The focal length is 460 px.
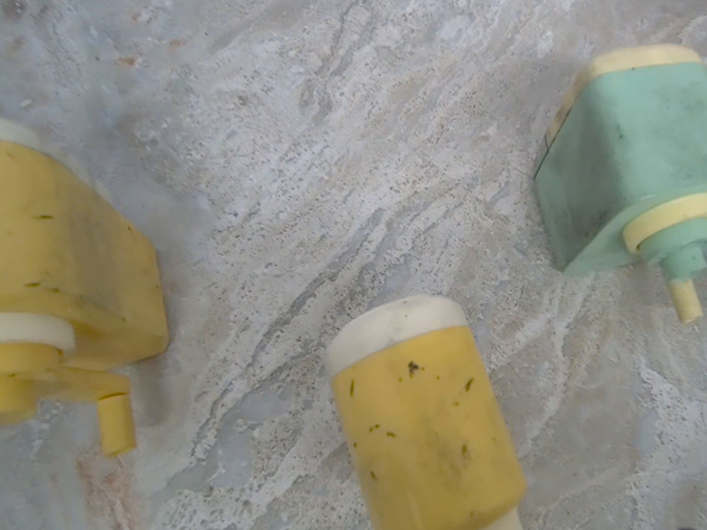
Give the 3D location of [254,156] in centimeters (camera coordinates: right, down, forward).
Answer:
(-4.7, -5.0, 25.0)

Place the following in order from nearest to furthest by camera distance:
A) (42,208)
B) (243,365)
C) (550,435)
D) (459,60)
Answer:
(42,208) < (550,435) < (243,365) < (459,60)

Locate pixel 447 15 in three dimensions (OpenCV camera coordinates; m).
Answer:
(0.058, -0.139, 0.274)

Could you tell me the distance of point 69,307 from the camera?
16.0 centimetres

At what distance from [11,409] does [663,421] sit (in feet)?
0.787

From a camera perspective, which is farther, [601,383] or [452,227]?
[452,227]

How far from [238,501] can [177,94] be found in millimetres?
191

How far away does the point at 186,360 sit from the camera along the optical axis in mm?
217

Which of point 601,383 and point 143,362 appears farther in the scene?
point 143,362

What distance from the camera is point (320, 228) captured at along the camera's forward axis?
0.233 metres

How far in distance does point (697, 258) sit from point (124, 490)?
0.237 metres

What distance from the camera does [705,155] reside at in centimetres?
14.2

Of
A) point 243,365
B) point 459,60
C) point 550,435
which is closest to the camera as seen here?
point 550,435

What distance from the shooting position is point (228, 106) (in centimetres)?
26.2

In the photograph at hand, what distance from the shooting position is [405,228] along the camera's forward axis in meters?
0.229

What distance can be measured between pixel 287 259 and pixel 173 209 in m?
0.059

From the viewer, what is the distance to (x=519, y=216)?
8.86 inches

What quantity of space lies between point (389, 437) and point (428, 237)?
0.124 m

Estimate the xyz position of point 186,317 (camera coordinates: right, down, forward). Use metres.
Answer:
(-0.071, 0.023, 0.224)

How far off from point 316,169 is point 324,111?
0.033m

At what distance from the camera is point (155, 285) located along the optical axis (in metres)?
0.219

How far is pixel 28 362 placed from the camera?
15.1cm

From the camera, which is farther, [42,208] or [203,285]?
[203,285]
